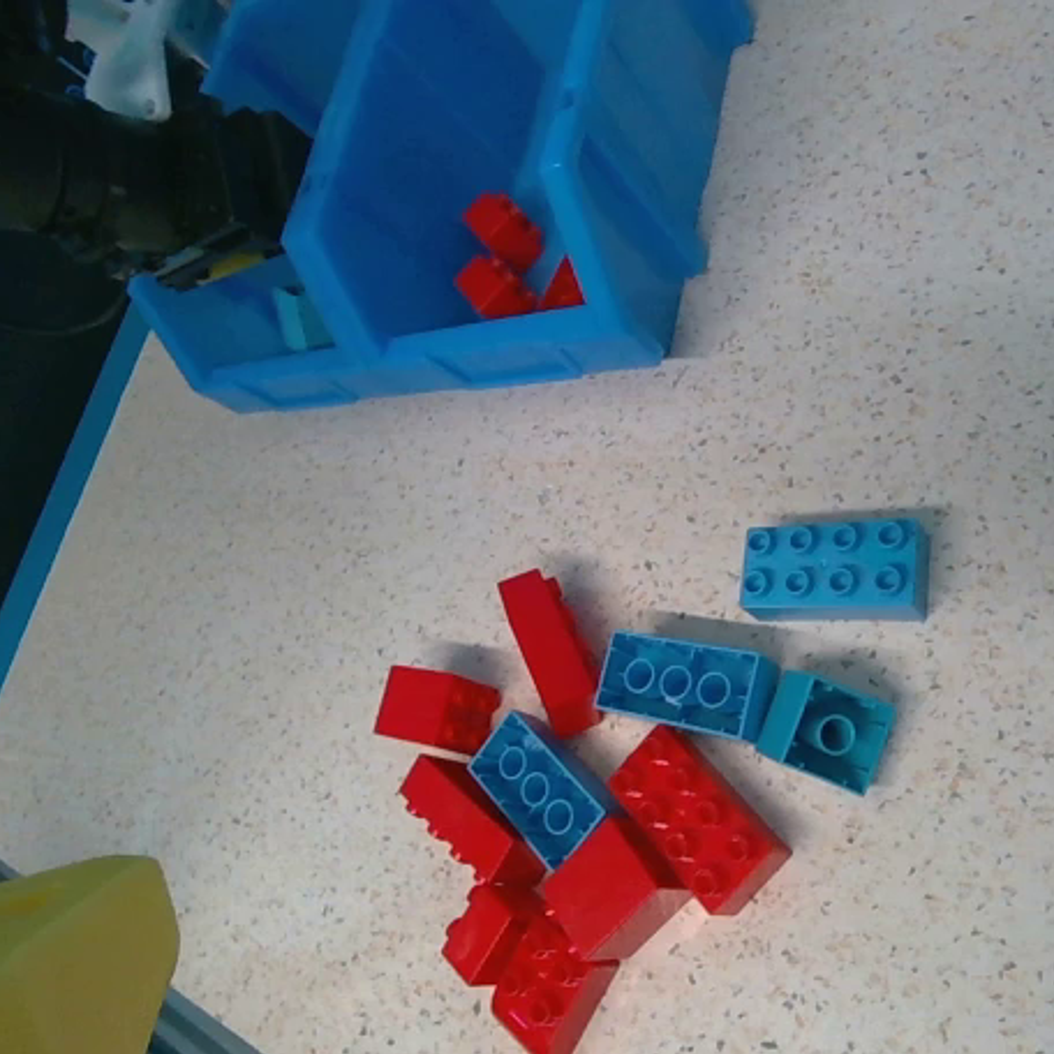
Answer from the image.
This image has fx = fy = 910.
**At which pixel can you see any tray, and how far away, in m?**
(x=442, y=368), 0.44 metres

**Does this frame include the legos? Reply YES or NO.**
YES

